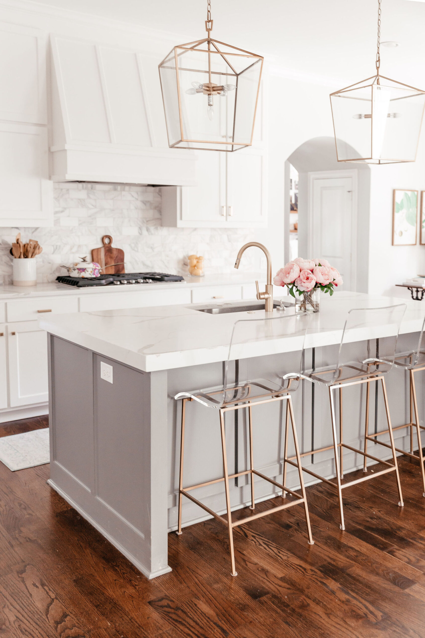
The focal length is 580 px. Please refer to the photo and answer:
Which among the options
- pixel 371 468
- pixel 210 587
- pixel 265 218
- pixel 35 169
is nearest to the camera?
pixel 210 587

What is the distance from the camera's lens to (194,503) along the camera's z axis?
2807mm

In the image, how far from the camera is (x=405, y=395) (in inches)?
146

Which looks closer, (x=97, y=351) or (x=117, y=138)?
(x=97, y=351)

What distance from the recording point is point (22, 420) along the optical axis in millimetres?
4406

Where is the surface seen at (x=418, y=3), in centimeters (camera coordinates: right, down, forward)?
(150, -230, 420)

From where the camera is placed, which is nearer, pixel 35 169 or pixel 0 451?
pixel 0 451

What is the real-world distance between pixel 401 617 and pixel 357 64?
5.36 metres

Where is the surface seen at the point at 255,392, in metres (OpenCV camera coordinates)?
(0.20, 0.35, 2.70)

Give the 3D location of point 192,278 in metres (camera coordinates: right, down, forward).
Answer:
(-0.19, -0.39, 5.53)

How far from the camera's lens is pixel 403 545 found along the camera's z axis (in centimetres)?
263

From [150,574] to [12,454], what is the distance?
1.68 meters

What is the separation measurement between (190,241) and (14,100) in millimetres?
2116

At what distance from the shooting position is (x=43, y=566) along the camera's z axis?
246 cm

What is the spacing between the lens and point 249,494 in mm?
3023

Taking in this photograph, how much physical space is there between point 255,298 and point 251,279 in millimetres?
337

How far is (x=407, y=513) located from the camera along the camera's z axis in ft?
9.66

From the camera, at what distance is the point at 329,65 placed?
592 cm

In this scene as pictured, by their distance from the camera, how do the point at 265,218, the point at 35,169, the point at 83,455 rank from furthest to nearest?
the point at 265,218 > the point at 35,169 > the point at 83,455

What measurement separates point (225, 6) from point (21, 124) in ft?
5.81

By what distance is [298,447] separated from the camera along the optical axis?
277 cm

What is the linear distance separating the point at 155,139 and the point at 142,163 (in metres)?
0.27

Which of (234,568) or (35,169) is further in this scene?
(35,169)
